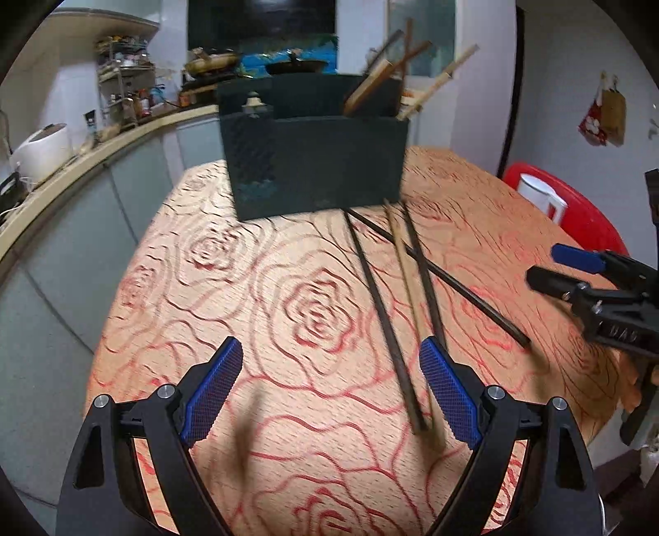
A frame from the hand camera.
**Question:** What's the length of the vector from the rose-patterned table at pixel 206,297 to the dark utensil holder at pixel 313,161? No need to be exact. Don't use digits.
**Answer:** one hundred seventy-four millimetres

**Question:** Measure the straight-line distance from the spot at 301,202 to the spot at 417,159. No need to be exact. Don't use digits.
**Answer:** three hundred twenty-nine millimetres

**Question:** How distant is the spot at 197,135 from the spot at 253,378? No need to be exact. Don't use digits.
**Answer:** one thousand one hundred eighteen millimetres

